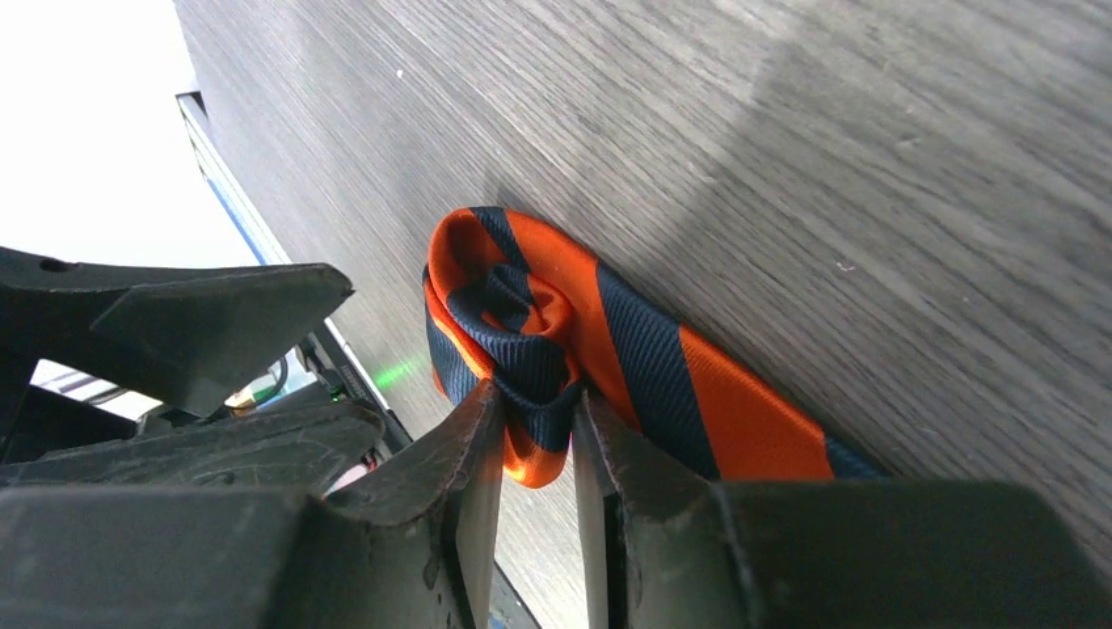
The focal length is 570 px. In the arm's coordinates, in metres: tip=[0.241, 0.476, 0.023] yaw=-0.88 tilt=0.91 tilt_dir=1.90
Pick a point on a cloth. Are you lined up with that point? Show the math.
Cloth: pixel (542, 326)
Spot straight below the gripper: (571, 371)
Gap right in the image ≈ 0.002 m
Gap up in the image ≈ 0.022 m
Image right, in the arm's axes = (cos(yaw), sin(yaw)) = (cos(-0.88), sin(-0.88)) = (0.637, -0.771)
Image up, in the arm's axes = (-sin(yaw), cos(yaw)) = (0.771, 0.637)
Move = gap right × image right + gap up × image up = 0.002 × (0.637, -0.771) + 0.022 × (0.771, 0.637) = (0.018, 0.012) m
Goal = tip + move = (0.241, 0.476) + (0.018, 0.012) = (0.259, 0.488) m
Length of the move = √(0.018² + 0.012²) = 0.022 m
Lined up (within 0.02 m)? 0.022 ≥ 0.02, so no
